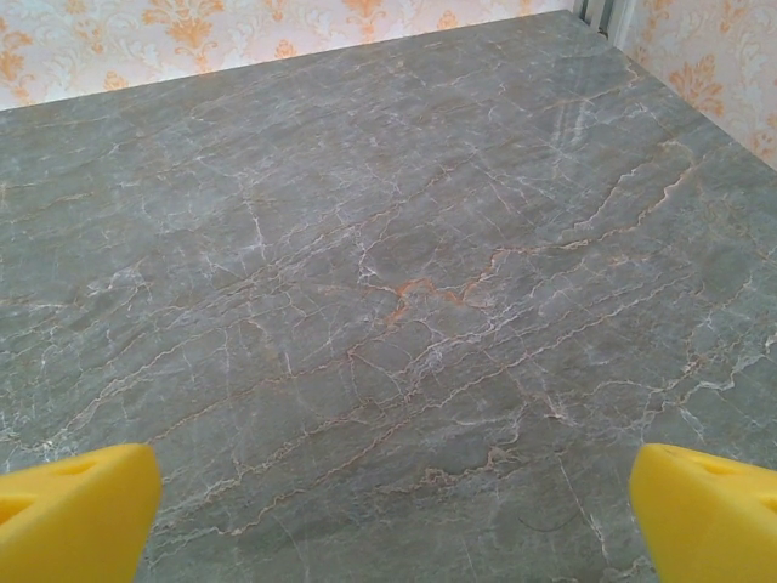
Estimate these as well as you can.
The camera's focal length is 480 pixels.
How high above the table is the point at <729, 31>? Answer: 1.7 centimeters
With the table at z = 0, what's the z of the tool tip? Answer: 7.1 centimeters
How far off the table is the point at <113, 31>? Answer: 3.1 centimeters
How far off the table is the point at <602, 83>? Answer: 0.0 centimeters
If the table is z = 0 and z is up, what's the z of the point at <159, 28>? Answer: 2.8 centimeters
